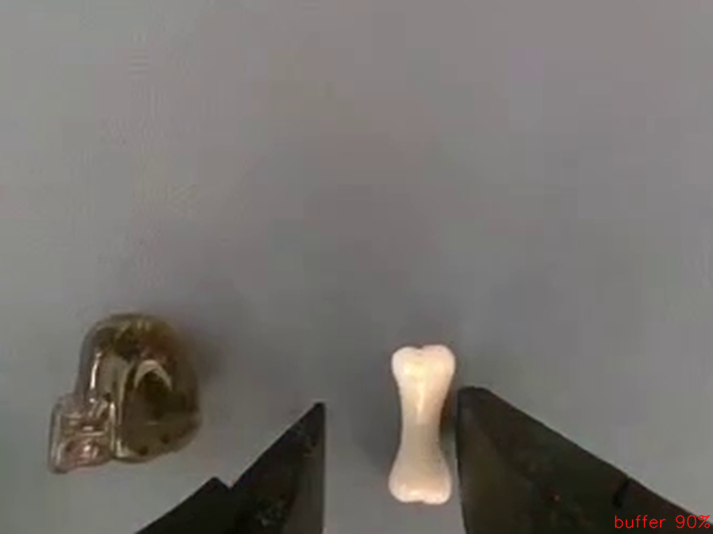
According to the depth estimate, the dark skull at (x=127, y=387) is 0.098 m from the camera.
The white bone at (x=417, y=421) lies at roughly 0.108 m from the camera.
